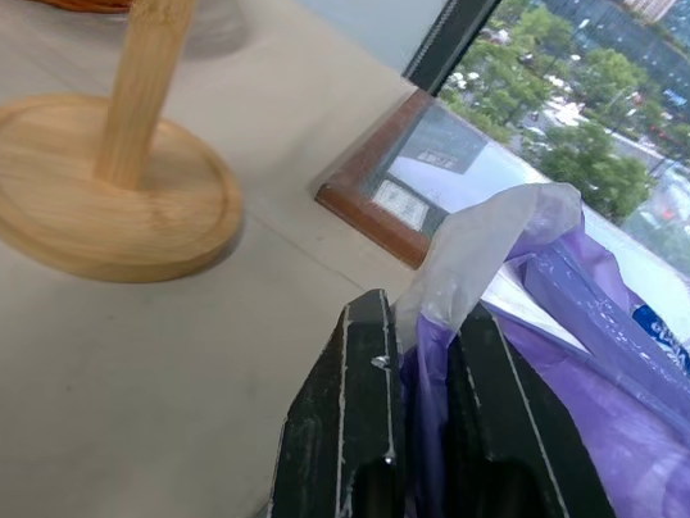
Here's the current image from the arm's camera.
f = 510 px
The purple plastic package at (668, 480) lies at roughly 90 mm from the camera.
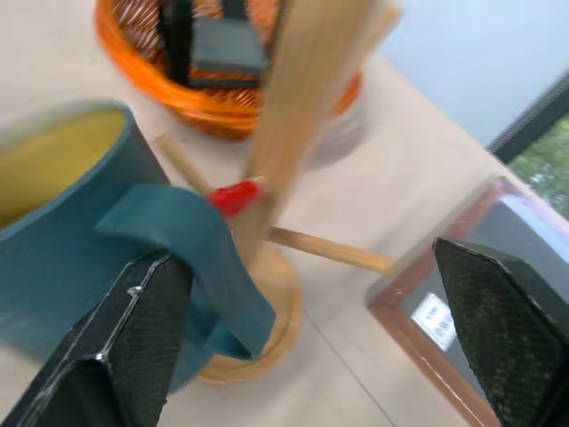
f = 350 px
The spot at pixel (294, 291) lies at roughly 286 mm from the camera.
